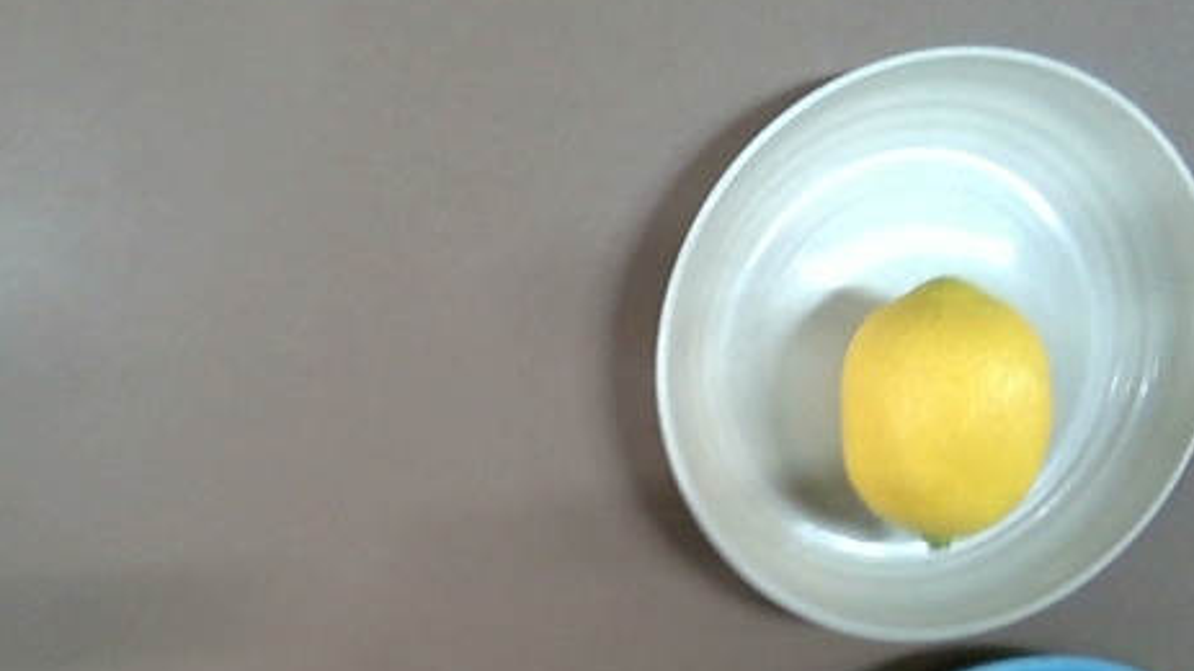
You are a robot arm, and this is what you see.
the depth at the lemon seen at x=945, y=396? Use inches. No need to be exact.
12 in
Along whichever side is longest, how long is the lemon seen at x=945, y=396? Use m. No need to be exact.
0.09 m
